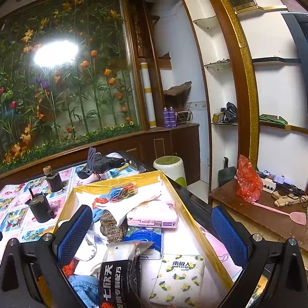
the spot at (188, 186) to the pink tissue pack at (152, 214) dist = 167 cm.
distance from camera to the lemon-print tissue pack at (177, 277) = 12 cm.
depth reading for the spot at (188, 186) = 179 cm.
depth margin the spot at (96, 128) over the pink tissue pack at (152, 214) = 120 cm.
d(the lemon-print tissue pack at (177, 277), the spot at (229, 70)) = 141 cm.
camera-to-spot at (189, 266) distance = 13 cm.
